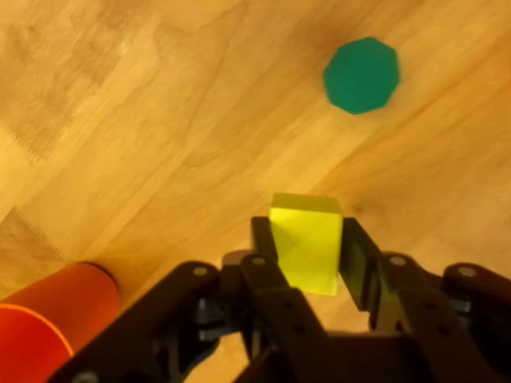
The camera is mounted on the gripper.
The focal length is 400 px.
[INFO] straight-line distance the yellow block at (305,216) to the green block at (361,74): 9.9 centimeters.
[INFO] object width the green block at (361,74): 3.6 centimeters.
